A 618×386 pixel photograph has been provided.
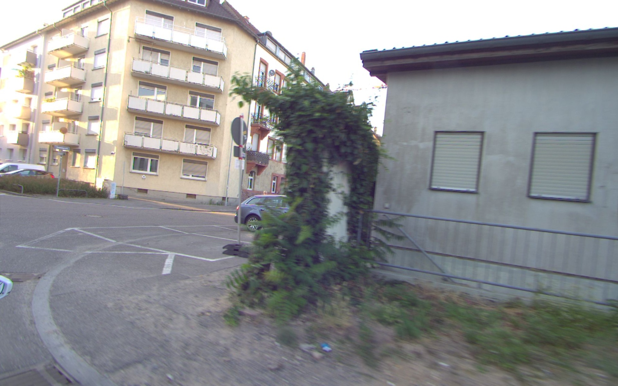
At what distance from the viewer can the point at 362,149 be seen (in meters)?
4.37

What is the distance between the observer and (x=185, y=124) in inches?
1061

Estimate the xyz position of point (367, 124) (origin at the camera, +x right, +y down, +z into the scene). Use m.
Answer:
(0.78, -1.02, 4.33)

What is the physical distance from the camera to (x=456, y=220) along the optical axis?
556 centimetres

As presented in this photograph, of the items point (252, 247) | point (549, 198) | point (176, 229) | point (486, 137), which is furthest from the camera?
point (176, 229)

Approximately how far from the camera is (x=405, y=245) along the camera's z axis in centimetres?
585

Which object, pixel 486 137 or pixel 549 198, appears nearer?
pixel 549 198

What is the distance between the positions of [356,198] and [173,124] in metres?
25.7

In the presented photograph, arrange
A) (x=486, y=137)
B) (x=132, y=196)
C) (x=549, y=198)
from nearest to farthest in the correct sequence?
(x=549, y=198) → (x=486, y=137) → (x=132, y=196)

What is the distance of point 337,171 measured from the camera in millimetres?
4403

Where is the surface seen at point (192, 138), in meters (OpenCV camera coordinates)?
(-10.11, -5.19, 27.25)

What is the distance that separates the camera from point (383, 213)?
4.98 meters

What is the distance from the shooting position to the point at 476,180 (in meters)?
5.46

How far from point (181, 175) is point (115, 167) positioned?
4.98 metres

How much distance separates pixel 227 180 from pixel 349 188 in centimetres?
2515

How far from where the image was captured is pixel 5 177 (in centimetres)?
2193

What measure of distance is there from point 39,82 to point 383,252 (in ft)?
143

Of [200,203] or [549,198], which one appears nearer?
[549,198]

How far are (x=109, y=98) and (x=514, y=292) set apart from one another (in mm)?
30869

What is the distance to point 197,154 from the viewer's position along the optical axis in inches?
1031

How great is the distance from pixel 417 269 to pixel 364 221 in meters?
1.50

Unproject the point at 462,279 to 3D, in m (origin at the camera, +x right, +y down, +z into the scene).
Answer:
(2.61, 1.29, 5.47)

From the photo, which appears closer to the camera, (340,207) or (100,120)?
(340,207)
